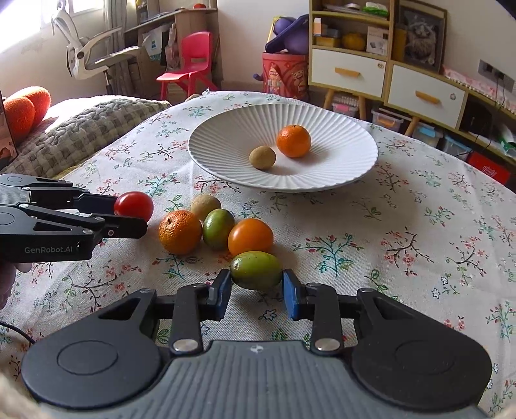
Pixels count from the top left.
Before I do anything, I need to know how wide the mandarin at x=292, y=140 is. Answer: 4.1 centimeters
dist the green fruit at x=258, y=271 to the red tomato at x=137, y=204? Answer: 12.6 centimeters
